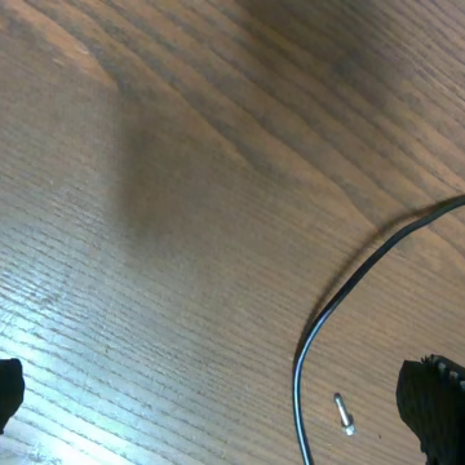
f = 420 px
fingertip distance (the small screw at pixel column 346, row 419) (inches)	7
